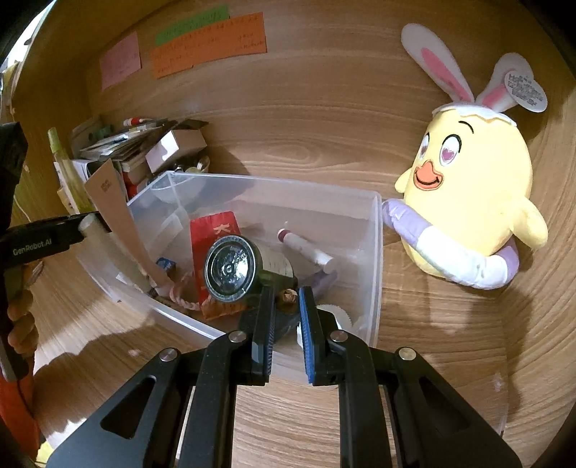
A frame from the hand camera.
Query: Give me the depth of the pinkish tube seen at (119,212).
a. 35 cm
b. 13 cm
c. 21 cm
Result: b.
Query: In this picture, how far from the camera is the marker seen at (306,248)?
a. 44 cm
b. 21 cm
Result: b.
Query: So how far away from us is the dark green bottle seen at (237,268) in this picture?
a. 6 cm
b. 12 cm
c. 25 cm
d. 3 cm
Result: b.
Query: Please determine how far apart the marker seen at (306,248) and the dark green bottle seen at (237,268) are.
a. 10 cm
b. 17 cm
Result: a.
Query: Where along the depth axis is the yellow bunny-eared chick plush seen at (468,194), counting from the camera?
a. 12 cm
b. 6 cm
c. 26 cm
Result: a.
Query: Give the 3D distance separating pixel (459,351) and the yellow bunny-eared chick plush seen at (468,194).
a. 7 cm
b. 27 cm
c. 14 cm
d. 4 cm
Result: c.
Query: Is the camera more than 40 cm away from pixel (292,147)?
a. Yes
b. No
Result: b.
